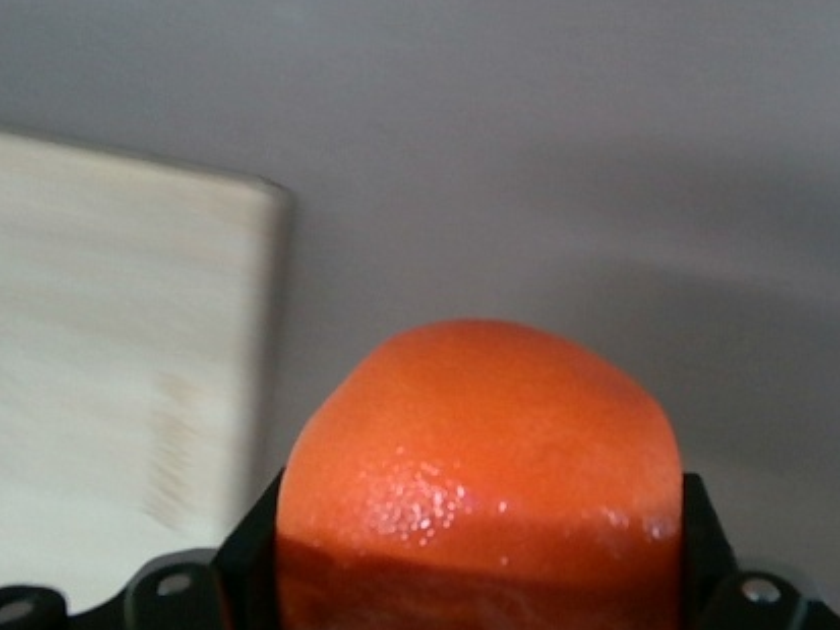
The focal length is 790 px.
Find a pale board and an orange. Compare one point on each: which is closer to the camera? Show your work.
Pale board: at (78, 293), depth ≈ 30.9 cm
Orange: at (481, 513), depth ≈ 12.1 cm
Depths: 12.1 < 30.9
Answer: orange
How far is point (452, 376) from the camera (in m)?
0.131
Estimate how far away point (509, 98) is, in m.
0.307
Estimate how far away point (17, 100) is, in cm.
30.4
